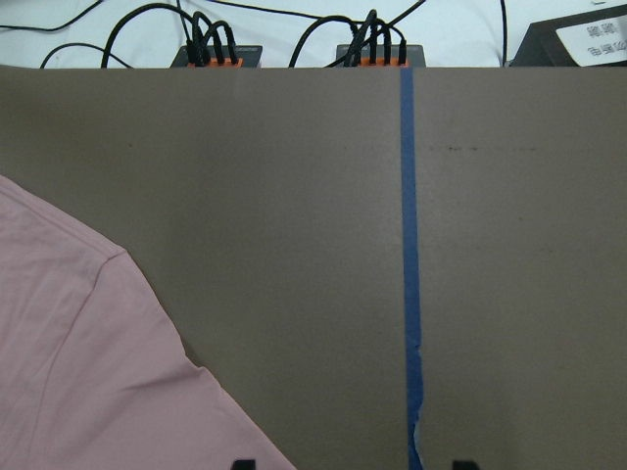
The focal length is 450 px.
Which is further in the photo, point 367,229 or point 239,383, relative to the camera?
point 367,229

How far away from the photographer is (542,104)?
350mm

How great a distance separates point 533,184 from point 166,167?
27.0 cm

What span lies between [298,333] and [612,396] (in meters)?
0.19

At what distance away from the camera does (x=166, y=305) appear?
0.990 ft

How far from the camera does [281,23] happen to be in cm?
53.2

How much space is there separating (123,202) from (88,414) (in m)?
0.15

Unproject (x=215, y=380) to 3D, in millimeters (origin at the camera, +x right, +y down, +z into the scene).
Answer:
(-62, 91, 281)

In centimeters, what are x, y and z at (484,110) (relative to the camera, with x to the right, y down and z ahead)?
(13.1, -9.5, 35.0)

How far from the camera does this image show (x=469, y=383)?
0.898 feet

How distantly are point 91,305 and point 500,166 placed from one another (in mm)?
302

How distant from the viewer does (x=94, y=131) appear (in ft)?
1.18

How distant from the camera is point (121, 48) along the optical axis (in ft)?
1.76

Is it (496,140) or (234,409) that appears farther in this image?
(496,140)

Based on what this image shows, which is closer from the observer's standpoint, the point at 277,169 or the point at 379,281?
the point at 379,281

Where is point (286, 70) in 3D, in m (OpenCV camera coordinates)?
(-0.023, -0.135, 0.375)

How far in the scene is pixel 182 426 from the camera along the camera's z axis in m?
0.27

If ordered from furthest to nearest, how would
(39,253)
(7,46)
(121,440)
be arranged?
(7,46)
(39,253)
(121,440)

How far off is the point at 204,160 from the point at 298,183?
0.07 meters

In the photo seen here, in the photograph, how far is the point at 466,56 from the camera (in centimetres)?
49.6

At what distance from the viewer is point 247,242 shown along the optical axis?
12.47 inches

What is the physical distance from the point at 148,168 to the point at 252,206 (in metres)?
0.09

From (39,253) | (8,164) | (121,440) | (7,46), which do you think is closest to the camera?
(121,440)
